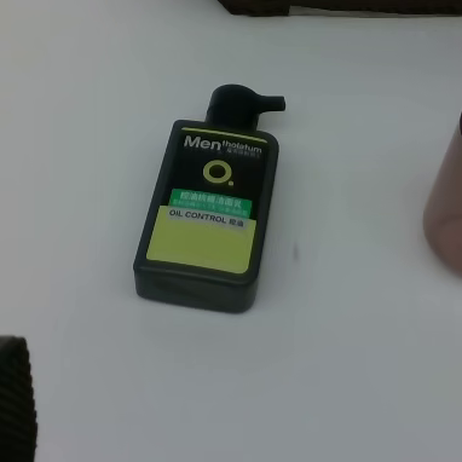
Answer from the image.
Prompt: Need the left-right offset of the pump bottle at (208, 211) wrt the fingertips. Round it. Use a full sentence.
Response: The TCP must translate sideways to align with the pump bottle at (208, 211), by 1 inch left.

Prompt: What is the distance between the camera and the pump bottle at (208, 211)? Round it. Use a full sentence.
Response: Relative to the camera, the pump bottle at (208, 211) sits at a depth of 15 inches.

